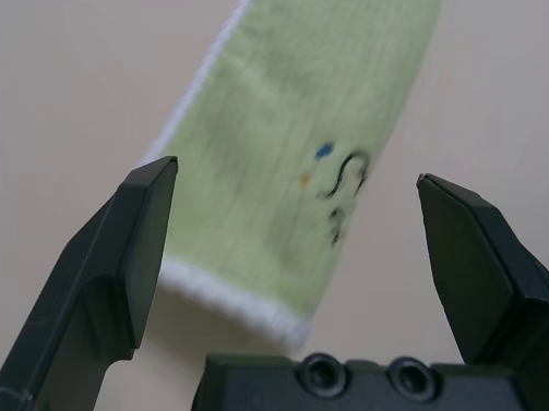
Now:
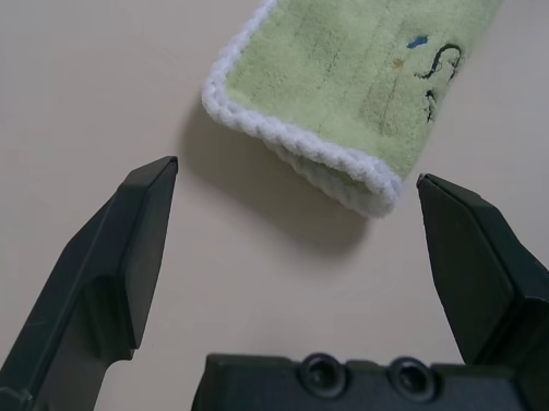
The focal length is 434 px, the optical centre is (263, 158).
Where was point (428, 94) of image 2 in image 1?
[333, 214]
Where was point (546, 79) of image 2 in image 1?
[456, 169]
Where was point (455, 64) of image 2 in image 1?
[363, 172]
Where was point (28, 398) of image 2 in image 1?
on the gripper
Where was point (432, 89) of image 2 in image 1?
[338, 207]
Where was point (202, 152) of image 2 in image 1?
hidden
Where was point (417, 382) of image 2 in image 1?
on the gripper
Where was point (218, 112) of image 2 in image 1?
hidden
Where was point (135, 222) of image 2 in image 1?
on the gripper
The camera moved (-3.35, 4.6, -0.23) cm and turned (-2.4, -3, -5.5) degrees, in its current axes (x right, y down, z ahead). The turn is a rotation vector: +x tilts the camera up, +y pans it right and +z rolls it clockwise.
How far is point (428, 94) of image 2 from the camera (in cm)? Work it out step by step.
Match in image 1: (333, 214)
Lens distortion: small
Without the rotation = (333, 214) rotated by (2.4, 3, 5.5) degrees = (351, 204)
Parallax in y = 204 - 94 = 110 px
Pixels from centre = 204 - 158 = 46 px
Depth = (focal length * move down - pixels from centre * move ahead) / parallax = (434 * 4.6 - 46 * (-0.23)) / 110 = (1996.4 - (-10.58)) / 110 = 2006.98 / 110 = 18.2 cm
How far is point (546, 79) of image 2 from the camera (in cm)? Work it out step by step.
Match in image 1: (456, 169)
Lens distortion: small
Without the rotation = (456, 169) rotated by (2.4, 3, 5.5) degrees = (482, 171)
Parallax in y = 171 - 79 = 92 px
Pixels from centre = 171 - 158 = 13 px
Depth = (focal length * move down - pixels from centre * move ahead) / parallax = (434 * 4.6 - 13 * (-0.23)) / 92 = (1996.4 - (-2.99)) / 92 = 1999.39 / 92 = 21.7 cm
